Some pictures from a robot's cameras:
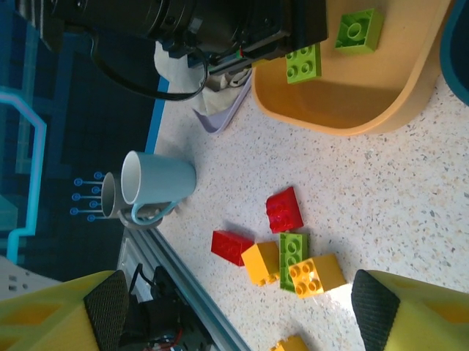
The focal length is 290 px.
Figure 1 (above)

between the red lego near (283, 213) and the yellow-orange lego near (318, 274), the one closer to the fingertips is the yellow-orange lego.
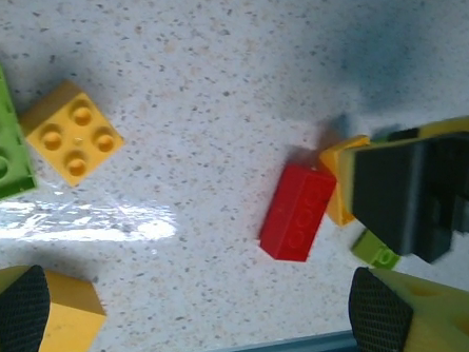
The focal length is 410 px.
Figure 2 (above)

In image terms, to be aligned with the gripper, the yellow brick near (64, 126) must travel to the right.
